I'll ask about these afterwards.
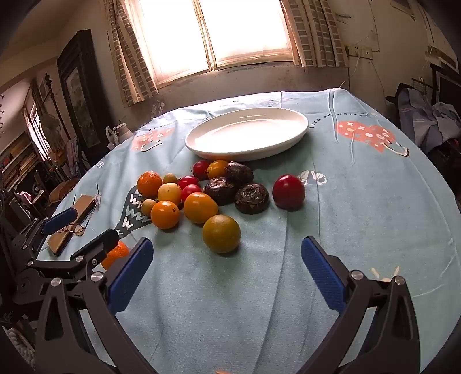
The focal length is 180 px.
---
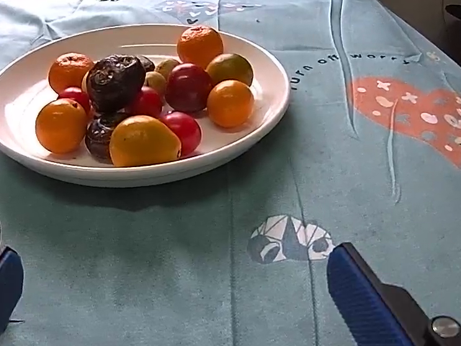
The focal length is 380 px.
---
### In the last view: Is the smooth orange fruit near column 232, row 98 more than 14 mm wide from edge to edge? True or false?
true

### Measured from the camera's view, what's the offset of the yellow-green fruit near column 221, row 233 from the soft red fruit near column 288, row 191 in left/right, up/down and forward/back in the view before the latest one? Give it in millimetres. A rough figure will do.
72 mm left, 39 mm down and 23 mm back

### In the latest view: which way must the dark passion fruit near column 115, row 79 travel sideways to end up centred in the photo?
right

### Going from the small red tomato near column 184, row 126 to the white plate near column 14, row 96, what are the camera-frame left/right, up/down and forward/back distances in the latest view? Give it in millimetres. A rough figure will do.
150 mm left, 31 mm up and 70 mm forward

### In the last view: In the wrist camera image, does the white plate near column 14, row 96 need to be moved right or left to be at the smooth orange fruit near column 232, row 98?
right

